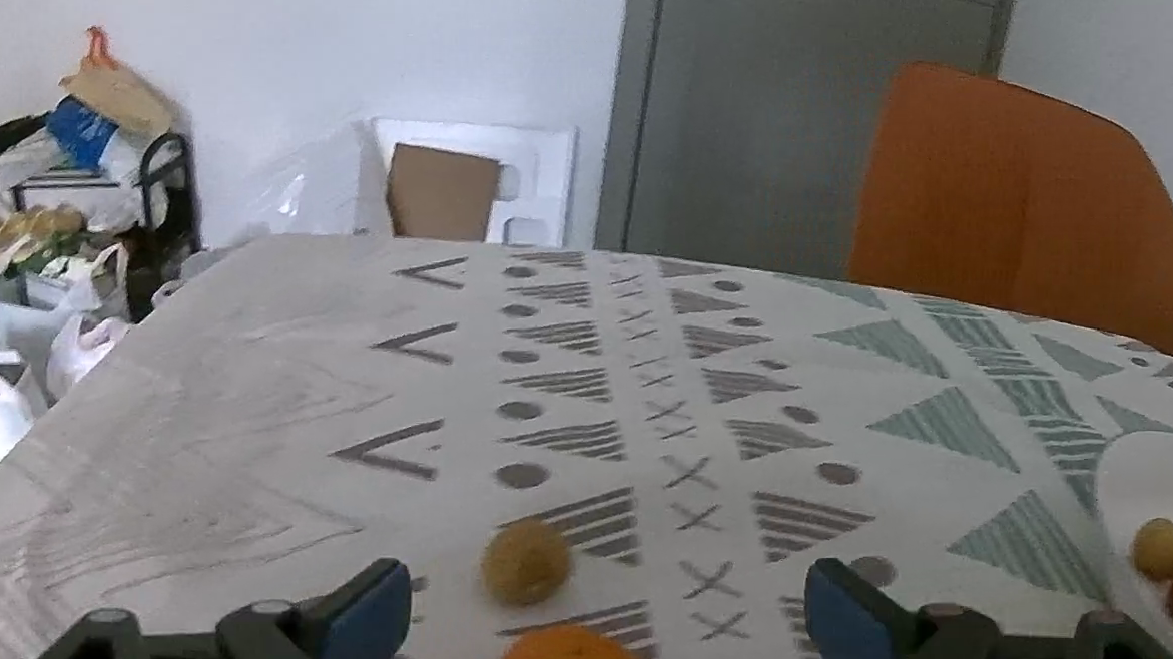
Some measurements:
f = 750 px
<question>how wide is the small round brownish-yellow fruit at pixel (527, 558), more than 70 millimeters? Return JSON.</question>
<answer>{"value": false}</answer>
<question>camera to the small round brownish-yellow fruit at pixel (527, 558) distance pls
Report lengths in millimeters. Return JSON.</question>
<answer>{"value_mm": 224}</answer>
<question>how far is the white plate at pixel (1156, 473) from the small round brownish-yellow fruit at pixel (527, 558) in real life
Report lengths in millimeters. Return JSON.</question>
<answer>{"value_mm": 300}</answer>
